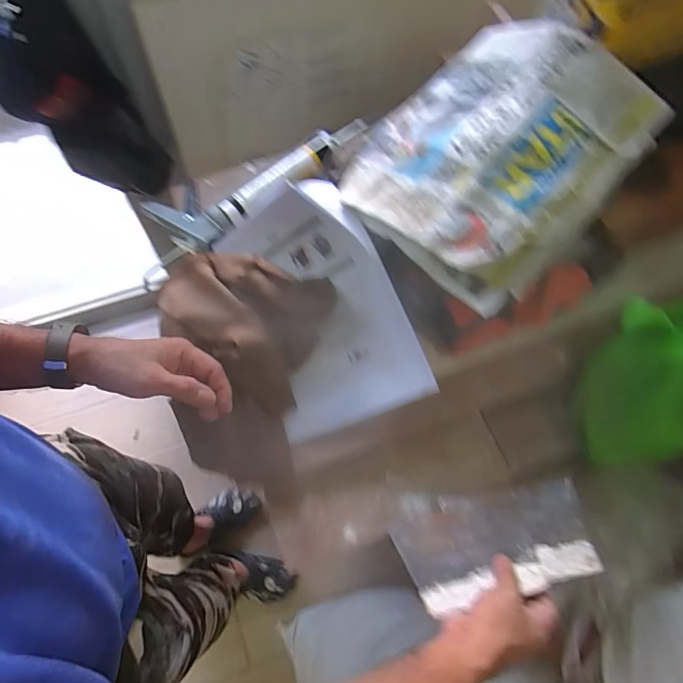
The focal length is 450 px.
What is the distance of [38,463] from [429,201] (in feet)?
1.433

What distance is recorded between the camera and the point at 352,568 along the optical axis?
1.165 m

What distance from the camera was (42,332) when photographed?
1.247 feet

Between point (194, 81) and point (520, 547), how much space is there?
2.919ft

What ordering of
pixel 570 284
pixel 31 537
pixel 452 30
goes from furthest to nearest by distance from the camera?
1. pixel 452 30
2. pixel 570 284
3. pixel 31 537

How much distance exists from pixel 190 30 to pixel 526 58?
548 mm

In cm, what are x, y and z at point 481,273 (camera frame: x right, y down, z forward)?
(14.8, -7.1, 47.5)

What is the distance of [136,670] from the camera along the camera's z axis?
48.9cm

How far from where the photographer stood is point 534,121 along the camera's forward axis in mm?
490

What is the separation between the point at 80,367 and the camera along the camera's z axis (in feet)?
1.233

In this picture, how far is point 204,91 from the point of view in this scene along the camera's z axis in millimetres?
821

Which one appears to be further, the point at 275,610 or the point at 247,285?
the point at 275,610

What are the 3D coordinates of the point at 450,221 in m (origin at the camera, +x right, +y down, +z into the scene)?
(0.117, -0.129, 0.487)

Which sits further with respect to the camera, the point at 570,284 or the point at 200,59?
the point at 200,59

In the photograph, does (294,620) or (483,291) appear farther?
(294,620)

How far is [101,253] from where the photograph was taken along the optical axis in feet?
6.534

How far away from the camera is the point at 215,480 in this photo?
125.2cm

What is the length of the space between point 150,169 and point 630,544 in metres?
1.016

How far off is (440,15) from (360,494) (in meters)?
0.885

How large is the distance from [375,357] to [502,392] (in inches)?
6.47

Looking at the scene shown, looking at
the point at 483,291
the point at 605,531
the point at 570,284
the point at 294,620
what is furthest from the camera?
the point at 294,620

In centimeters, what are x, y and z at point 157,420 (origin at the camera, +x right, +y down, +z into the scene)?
(-54.4, 23.5, 130.2)

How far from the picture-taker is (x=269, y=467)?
0.541m
